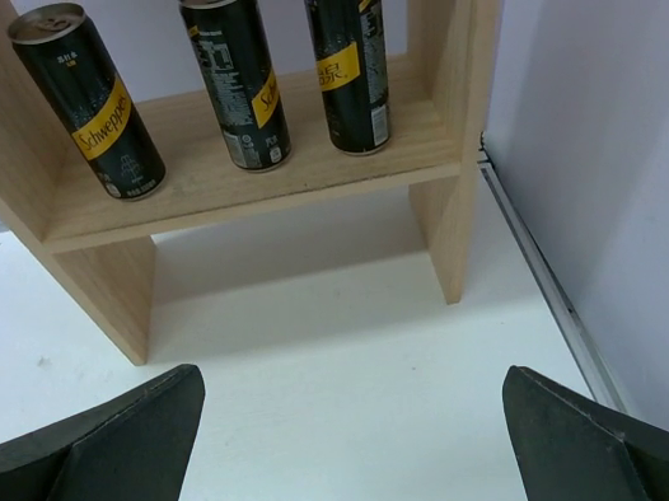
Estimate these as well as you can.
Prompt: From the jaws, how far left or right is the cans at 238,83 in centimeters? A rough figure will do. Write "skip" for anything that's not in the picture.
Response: left: 9 centimeters

